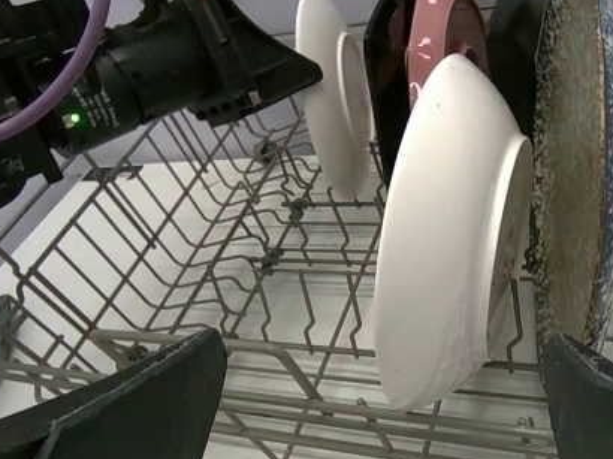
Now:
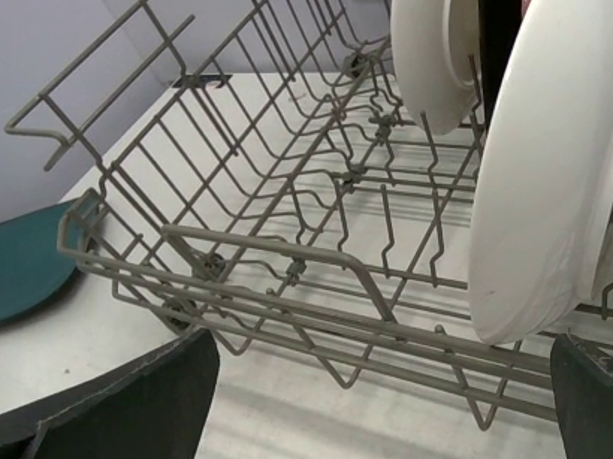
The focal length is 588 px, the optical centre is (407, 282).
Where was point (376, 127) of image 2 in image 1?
[288, 211]
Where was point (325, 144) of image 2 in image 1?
[241, 230]
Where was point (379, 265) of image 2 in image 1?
[302, 342]
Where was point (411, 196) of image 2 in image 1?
[328, 273]
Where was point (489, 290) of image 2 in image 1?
[396, 368]
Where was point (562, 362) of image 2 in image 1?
on the gripper
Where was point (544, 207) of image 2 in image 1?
[434, 292]
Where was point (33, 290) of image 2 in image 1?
out of view
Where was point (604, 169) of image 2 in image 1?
[480, 256]
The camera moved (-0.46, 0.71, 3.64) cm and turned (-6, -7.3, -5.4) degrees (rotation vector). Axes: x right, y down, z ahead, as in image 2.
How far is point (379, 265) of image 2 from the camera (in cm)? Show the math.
Match in image 1: (302, 342)
Lens distortion: small
With the camera's turn undone = (302, 342) rotated by (6, 7.3, 5.4) degrees = (376, 273)
Parallax in y = 273 − 265 = 8 px, too small to triangulate
Estimated depth ≈ 53.1 cm
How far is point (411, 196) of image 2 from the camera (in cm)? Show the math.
Match in image 1: (328, 273)
Lens distortion: small
With the camera's turn undone = (328, 273) rotated by (6, 7.3, 5.4) degrees = (407, 208)
Parallax in y = 208 − 196 = 12 px
Pixels from centre = 208 − 282 = -74 px
Depth = (focal length × move down − pixels from centre × move ahead) ÷ parallax = (588 × 0.71 − (-74) × 3.64) ÷ 12 = (417.48 − (-269.36)) ÷ 12 = 686.84 ÷ 12 = 57.2 cm
